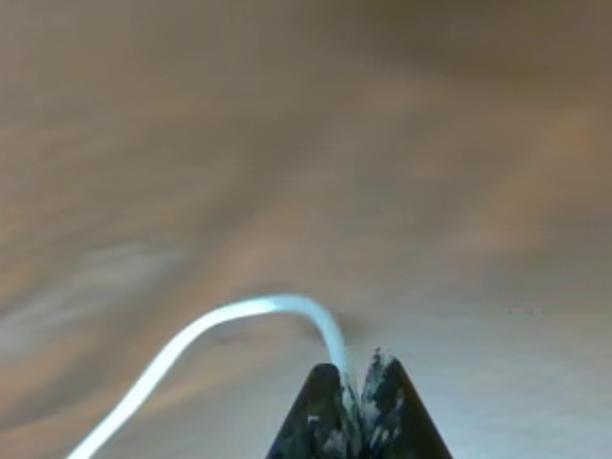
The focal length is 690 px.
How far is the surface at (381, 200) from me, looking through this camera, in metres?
Approximately 0.202 m
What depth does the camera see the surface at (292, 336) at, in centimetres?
Approximately 21.4 cm
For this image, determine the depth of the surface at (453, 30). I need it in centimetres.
Approximately 19.2 cm
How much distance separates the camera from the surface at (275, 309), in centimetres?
Approximately 21.4 cm
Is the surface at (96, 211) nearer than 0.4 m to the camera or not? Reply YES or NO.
YES
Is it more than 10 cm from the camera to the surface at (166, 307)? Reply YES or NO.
YES
